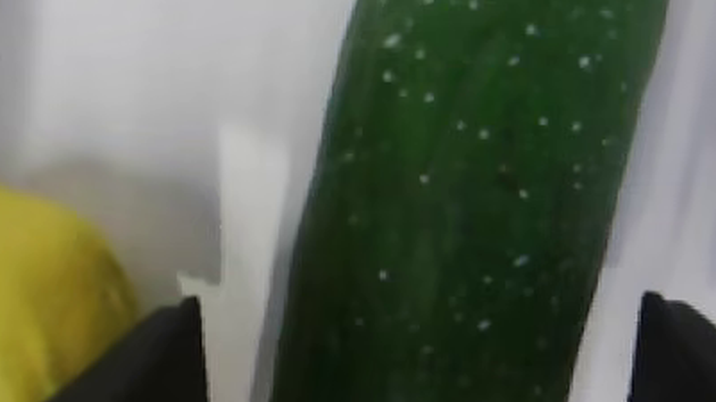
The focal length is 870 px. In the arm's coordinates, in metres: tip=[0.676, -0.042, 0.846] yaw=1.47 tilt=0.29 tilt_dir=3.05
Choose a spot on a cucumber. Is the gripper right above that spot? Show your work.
Cucumber: at (500, 50)
Going straight down, the gripper lands at: (415, 362)
Error right in the picture ≈ 0.011 m
Error up in the picture ≈ 0.043 m
Picture right, in the arm's axes = (cos(yaw), sin(yaw)) = (cos(1.47), sin(1.47)) = (0.101, 0.995)
Picture up, in the arm's axes = (-sin(yaw), cos(yaw)) = (-0.995, 0.101)
Move = error right · picture right + error up · picture up = 0.011 · (0.101, 0.995) + 0.043 · (-0.995, 0.101) = (-0.042, 0.015) m
Goal = tip + move = (0.676, -0.042) + (-0.042, 0.015) = (0.634, -0.027) m
Length of the move = √((-0.042)² + 0.015²) = 0.045 m
Lined up (within 0.02 m)? 0.045 ≥ 0.02, so no
